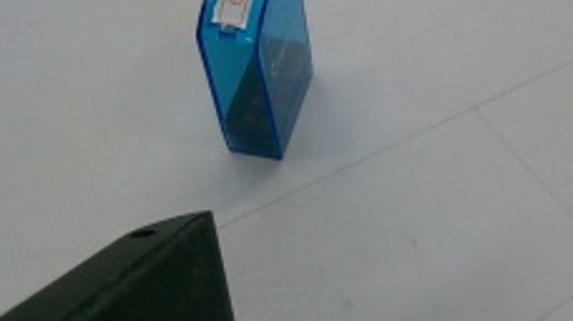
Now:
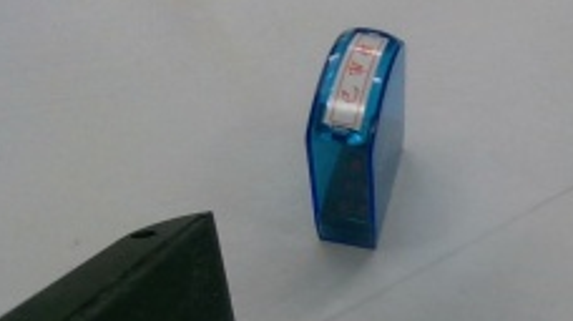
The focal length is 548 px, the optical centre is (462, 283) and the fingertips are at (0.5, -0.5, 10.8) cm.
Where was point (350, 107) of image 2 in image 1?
[236, 9]
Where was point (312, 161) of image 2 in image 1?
[208, 65]
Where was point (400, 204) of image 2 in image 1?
[307, 121]
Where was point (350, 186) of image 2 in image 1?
[256, 101]
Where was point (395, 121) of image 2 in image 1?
[298, 44]
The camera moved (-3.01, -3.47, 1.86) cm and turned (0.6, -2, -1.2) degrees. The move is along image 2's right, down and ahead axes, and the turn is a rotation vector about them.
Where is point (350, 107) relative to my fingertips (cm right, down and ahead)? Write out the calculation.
In image 1: (236, 9)
Lens distortion: small
Corrected for the turn = (236, 9) rotated by (-0.6, 2, 1.2) degrees = (265, 15)
Parallax in y = 15 - 107 = -92 px
Pixels from centre = 15 - 283 = -268 px
Depth = (focal length * move down - pixels from centre * move ahead) / parallax = (548 * (-3.47) - (-268) * 1.86) / (-92) = (-1901.56 - (-498.48)) / (-92) = -1403.08 / (-92) = 15.3 cm
Right of the camera = (x - centre x) * depth / focal length = (350 - 462) * 15.3 / 548 = -3.1 cm
Down from the camera = (y - centre y) * depth / focal length = (107 - 283) * 15.3 / 548 = -4.9 cm
Offset = (right, down, depth) - fingertips = (-3.1, -4.9, 15.3) - (0.5, -0.5, 10.8) = (-3.6, -4.4, 4.5) cm
Between the fingers? no
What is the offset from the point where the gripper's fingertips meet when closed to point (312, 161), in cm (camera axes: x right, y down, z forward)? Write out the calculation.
In image 1: (208, 65)
Lens distortion: small
Corrected for the turn = (208, 65) rotated by (-0.6, 2, 1.2) degrees = (236, 70)
Parallax in y = 70 - 161 = -91 px
Pixels from centre = 70 - 283 = -213 px
Depth = (focal length * move down - pixels from centre * move ahead) / parallax = (548 * (-3.47) - (-213) * 1.86) / (-91) = (-1901.56 - (-396.18)) / (-91) = -1505.38 / (-91) = 16.5 cm
Right of the camera = (x - centre x) * depth / focal length = (312 - 462) * 16.5 / 548 = -4.5 cm
Down from the camera = (y - centre y) * depth / focal length = (161 - 283) * 16.5 / 548 = -3.7 cm
Offset = (right, down, depth) - fingertips = (-4.5, -3.7, 16.5) - (0.5, -0.5, 10.8) = (-5.0, -3.2, 5.7) cm
Between the fingers? no
